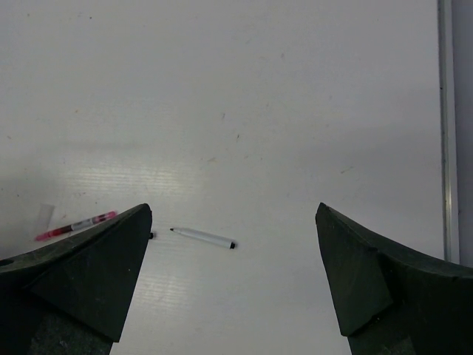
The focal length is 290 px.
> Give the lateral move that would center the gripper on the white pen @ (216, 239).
It comes to 29 mm left.
